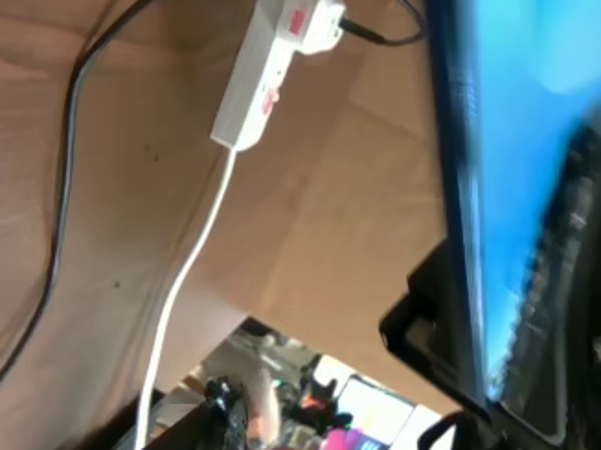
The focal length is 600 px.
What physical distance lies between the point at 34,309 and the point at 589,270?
358 millimetres

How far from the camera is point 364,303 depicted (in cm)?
98.5

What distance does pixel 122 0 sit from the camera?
0.329 meters

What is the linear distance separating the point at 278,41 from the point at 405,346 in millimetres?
346

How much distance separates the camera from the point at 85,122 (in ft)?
1.163

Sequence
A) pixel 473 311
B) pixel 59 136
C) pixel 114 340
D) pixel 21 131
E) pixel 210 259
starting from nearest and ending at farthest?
pixel 473 311 < pixel 21 131 < pixel 59 136 < pixel 114 340 < pixel 210 259

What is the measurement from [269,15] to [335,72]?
1.040 feet

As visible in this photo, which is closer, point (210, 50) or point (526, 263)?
point (526, 263)

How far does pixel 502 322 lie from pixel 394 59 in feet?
2.599

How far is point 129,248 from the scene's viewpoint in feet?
1.588

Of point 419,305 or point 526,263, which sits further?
point 419,305

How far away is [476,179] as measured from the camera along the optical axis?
9.2 cm

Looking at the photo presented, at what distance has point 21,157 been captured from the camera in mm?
321

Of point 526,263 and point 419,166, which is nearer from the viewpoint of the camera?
point 526,263

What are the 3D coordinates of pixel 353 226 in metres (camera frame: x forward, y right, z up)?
(0.959, 0.088, -0.003)

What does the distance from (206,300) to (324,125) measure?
11.73 inches

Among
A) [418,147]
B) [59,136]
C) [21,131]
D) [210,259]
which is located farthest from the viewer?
[418,147]

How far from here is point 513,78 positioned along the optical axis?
0.085 m

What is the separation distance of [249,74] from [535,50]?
425mm

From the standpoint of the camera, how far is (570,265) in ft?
0.388

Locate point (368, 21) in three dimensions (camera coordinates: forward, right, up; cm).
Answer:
(79.7, 9.3, 27.4)

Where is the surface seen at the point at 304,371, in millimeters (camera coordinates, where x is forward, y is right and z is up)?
(2397, 24, -580)

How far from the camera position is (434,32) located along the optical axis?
0.076m
